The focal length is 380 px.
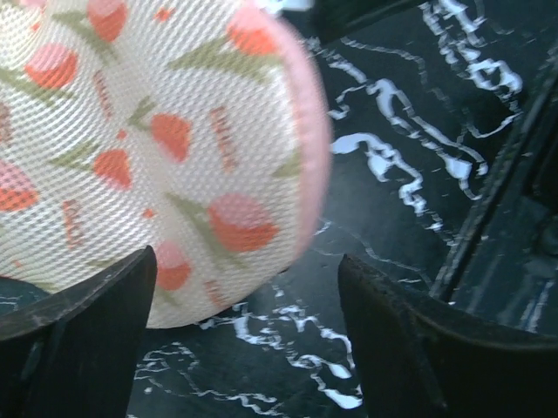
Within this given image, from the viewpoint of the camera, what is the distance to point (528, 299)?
0.290 m

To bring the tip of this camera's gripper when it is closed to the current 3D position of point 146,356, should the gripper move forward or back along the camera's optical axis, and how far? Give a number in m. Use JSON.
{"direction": "forward", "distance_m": 0.068}

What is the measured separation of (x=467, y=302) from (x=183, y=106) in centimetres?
24.4

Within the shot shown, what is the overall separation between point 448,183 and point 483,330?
21.9cm

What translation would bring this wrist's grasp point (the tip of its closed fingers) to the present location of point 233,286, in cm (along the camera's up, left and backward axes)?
(-1.3, 0.6, -1.2)

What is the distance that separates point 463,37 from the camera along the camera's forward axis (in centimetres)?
28.3

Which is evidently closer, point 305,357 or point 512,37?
point 305,357

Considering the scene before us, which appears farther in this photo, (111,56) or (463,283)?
(463,283)

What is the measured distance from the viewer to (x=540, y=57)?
0.988ft

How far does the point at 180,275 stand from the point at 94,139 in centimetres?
7.2

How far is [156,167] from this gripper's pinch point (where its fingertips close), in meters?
0.053

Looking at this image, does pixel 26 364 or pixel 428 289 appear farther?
pixel 428 289

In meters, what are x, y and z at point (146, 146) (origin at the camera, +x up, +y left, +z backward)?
(0.026, 0.056, -0.154)

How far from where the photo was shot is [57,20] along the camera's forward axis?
6.23 inches

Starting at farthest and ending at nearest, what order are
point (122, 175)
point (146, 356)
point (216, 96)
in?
point (146, 356) → point (122, 175) → point (216, 96)

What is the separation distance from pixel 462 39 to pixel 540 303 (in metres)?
0.202

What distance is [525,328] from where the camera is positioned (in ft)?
0.942

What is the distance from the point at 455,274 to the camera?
0.276 m

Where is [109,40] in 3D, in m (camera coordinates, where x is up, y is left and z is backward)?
(0.069, 0.069, -0.148)

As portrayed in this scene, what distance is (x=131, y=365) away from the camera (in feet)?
0.382

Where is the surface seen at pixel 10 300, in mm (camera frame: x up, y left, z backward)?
(-51, 151, -198)

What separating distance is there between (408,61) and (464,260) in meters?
0.147

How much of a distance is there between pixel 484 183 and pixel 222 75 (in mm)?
228

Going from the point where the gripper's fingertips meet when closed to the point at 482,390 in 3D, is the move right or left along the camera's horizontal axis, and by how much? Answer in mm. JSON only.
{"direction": "right", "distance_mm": 44}

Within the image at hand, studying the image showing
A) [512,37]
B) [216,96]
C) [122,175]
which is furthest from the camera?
[512,37]

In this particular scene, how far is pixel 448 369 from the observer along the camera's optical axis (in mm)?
66

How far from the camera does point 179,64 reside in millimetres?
136
